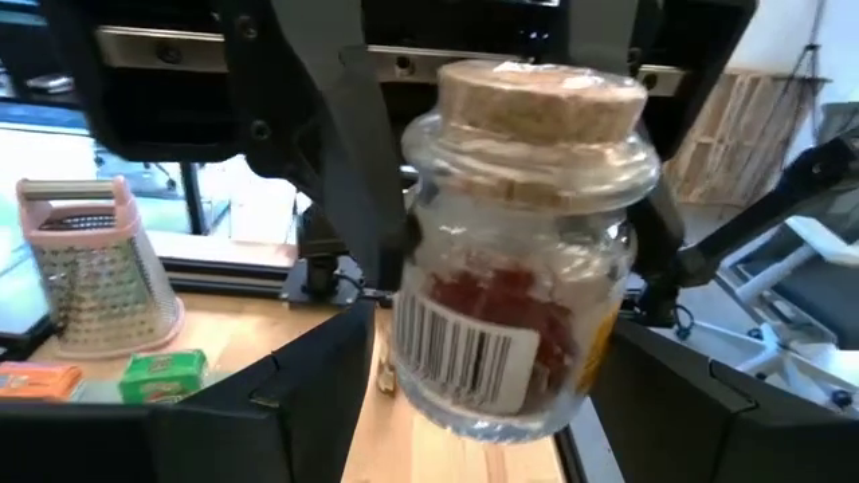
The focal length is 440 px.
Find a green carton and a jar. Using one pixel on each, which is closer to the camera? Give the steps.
Green carton: at (163, 377), depth: about 44.3 cm
Jar: at (529, 156), depth: about 5.5 cm
Depths: 5.5 < 44.3
Closer to the camera: jar
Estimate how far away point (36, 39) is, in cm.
167.2
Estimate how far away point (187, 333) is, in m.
0.655
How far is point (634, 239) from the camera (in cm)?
7.4
